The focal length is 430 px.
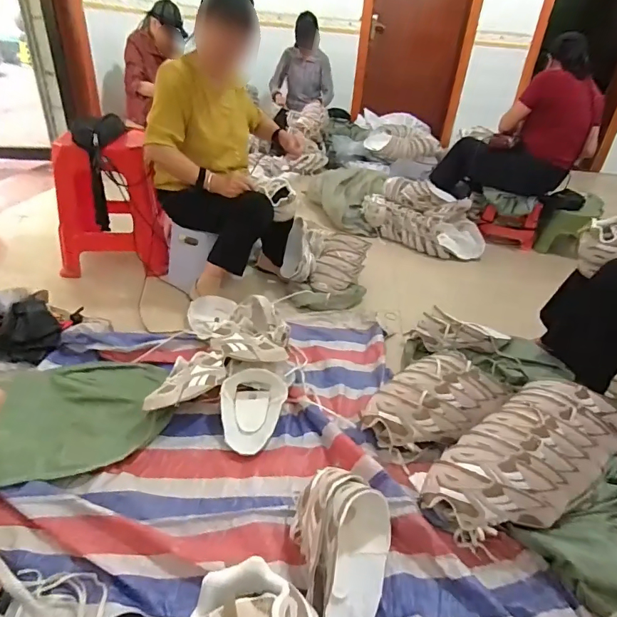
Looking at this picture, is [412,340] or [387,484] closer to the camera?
[387,484]

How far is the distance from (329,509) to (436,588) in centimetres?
25.8

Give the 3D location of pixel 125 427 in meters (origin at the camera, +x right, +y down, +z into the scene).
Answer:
(-0.432, 0.282, 1.023)

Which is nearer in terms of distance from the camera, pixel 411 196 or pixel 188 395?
pixel 188 395

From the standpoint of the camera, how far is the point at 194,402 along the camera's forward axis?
1132 millimetres

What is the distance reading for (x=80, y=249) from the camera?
157.3cm

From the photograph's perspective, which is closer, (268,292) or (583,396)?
(583,396)

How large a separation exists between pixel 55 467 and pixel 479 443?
35.32 inches

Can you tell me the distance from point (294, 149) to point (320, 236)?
1.279 feet

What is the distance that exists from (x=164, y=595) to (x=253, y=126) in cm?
145.8

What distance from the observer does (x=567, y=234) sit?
2027mm

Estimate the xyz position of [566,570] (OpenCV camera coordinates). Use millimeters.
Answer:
(473, 480, 793)

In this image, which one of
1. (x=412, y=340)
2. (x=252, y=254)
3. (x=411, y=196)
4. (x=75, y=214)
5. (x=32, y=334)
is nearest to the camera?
(x=32, y=334)

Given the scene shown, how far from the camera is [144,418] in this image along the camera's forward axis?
3.430 feet

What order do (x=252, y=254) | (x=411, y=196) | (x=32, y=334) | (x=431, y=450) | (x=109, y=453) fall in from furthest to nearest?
1. (x=411, y=196)
2. (x=252, y=254)
3. (x=32, y=334)
4. (x=431, y=450)
5. (x=109, y=453)

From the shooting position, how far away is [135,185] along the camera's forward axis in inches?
59.47

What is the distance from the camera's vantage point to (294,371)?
1.218m

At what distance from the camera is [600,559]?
2.578ft

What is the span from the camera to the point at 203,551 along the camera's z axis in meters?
0.830

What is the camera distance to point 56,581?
753 millimetres

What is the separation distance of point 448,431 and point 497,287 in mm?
807

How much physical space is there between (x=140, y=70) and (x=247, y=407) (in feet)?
7.359

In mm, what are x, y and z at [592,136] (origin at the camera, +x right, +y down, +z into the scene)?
(1293, -784, 1970)
